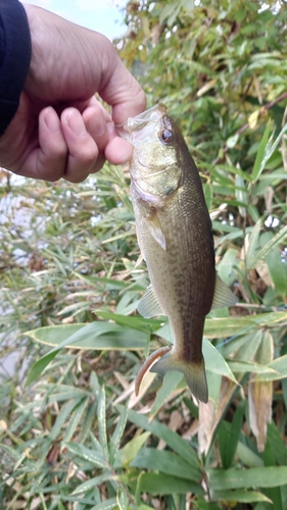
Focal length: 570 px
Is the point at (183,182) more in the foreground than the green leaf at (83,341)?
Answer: Yes.
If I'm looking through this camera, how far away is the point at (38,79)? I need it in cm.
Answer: 53.3cm or so.
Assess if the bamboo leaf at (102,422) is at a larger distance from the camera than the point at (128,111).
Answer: Yes.
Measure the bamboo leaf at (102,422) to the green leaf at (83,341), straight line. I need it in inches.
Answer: The distance is about 4.4in.
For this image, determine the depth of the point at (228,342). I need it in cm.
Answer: I'd estimate 61.3cm.
